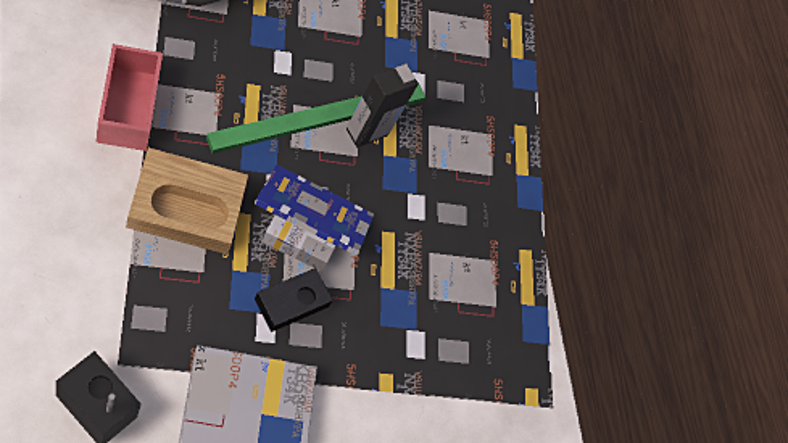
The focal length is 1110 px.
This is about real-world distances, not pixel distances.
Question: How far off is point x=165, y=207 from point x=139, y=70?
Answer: 6.1 in

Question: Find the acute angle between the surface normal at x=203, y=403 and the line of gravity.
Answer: 0 degrees

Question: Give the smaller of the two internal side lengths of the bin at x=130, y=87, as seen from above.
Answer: 1.7 in

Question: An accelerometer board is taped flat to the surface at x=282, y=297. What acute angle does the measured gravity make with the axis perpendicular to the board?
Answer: 0 degrees

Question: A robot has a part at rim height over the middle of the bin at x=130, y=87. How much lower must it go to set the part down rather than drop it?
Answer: 1.5 in

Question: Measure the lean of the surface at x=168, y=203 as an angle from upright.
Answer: 89 degrees

